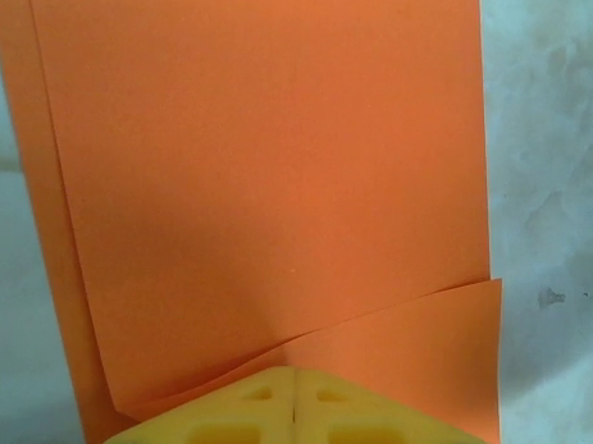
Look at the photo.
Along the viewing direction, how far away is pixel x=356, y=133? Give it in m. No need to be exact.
0.10 m
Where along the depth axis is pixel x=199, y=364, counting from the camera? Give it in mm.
85 mm
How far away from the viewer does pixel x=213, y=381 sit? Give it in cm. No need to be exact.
9 cm
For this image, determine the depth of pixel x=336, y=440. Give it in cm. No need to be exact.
7 cm
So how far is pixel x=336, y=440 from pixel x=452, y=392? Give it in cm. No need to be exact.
6 cm
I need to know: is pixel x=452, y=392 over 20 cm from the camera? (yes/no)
No
